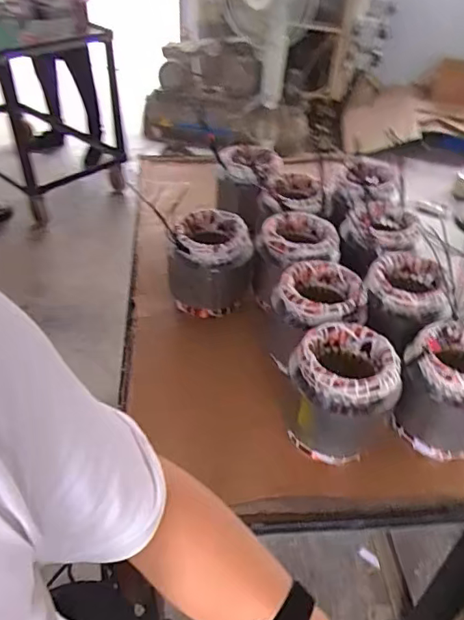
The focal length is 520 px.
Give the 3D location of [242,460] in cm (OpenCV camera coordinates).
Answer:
(2.1, 29.6, 101.2)

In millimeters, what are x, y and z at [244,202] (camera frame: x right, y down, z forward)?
(27, -237, 1142)

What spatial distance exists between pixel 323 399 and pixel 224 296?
33.6 cm

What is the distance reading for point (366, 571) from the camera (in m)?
1.46

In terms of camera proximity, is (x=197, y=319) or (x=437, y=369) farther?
(x=197, y=319)

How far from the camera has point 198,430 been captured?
1031 millimetres

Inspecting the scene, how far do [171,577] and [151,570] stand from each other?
0.053 ft

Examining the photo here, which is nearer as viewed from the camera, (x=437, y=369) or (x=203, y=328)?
(x=437, y=369)

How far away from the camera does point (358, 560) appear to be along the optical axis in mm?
1476

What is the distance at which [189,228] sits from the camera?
0.97 metres

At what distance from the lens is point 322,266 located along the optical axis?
861 mm

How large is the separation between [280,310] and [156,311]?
0.29 m

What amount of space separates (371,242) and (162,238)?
19.53 inches

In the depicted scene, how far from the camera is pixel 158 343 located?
1.01 meters

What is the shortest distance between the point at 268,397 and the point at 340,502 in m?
0.30

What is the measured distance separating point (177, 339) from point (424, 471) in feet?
1.62

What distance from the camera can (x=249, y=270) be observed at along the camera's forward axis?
924 mm

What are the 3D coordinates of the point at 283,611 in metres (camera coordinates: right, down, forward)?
(0.037, 0.215, 0.366)

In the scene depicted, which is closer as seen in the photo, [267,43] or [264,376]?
[264,376]

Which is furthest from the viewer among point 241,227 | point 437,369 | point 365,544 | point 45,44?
point 45,44

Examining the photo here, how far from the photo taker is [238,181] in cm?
115.3

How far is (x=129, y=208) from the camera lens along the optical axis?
2.72 m

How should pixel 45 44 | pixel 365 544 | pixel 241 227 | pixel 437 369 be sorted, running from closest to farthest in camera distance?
1. pixel 437 369
2. pixel 241 227
3. pixel 365 544
4. pixel 45 44
